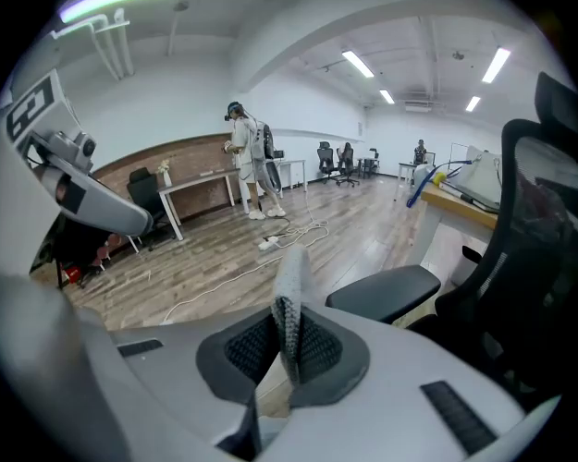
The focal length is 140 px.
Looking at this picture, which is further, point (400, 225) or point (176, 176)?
point (176, 176)

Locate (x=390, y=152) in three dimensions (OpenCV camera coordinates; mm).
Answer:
(3845, -2978, 4202)

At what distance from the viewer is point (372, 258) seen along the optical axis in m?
1.130

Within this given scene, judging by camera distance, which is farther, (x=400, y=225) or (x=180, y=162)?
(x=180, y=162)

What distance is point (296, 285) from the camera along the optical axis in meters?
0.092

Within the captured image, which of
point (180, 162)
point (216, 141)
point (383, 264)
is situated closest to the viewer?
point (383, 264)

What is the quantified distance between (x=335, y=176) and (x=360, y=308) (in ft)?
15.510

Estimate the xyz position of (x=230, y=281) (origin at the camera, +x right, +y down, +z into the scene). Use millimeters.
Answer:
(-476, 411, 1050)

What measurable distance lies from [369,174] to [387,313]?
5803mm

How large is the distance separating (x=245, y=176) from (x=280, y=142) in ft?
5.996

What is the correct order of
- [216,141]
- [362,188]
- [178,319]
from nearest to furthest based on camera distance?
[178,319]
[216,141]
[362,188]

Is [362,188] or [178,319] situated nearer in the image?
[178,319]

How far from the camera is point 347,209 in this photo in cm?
214.4

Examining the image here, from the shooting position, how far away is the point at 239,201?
110.87 inches

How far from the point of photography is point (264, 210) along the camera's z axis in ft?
7.722

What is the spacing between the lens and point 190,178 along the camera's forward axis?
179.7 cm

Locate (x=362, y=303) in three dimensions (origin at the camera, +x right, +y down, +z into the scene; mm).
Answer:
(110, 109, 182)

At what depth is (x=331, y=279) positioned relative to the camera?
3.243ft

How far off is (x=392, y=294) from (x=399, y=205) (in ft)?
9.101

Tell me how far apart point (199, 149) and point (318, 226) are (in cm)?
239.1

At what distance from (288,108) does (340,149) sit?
1628mm

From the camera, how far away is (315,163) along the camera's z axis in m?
3.878

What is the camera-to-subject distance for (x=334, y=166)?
3805mm
